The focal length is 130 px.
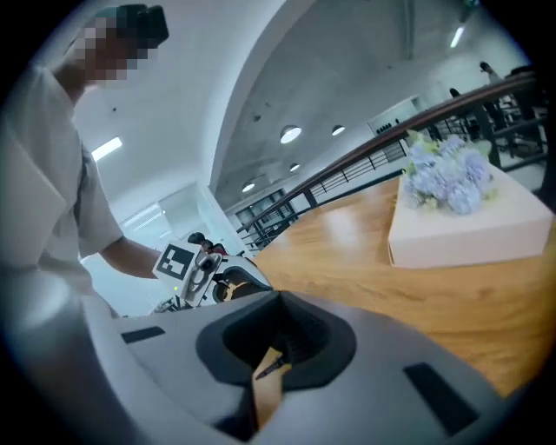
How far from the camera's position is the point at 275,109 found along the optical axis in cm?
260.8

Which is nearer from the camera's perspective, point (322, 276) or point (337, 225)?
point (322, 276)

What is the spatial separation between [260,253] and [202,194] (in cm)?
253.9

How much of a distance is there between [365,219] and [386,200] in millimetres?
127

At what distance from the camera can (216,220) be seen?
273.0 cm

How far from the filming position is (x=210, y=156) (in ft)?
6.31

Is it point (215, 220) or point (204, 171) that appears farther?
point (215, 220)

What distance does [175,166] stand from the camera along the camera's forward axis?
2.26 m

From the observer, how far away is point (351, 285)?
0.20 meters

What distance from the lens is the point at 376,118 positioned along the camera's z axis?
3526 mm

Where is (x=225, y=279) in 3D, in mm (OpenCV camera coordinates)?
(-101, 100, 227)

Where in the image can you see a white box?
[486, 231]

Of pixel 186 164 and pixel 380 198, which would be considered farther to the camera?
pixel 186 164

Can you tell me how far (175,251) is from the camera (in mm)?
191

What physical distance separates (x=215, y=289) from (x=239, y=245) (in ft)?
8.47

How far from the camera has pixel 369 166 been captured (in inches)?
172.45

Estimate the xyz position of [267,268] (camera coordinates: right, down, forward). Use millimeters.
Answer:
(-44, 160, 477)

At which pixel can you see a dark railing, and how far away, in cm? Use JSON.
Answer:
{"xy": [347, 178], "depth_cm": 524.2}

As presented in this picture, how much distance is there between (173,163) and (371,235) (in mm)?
3456
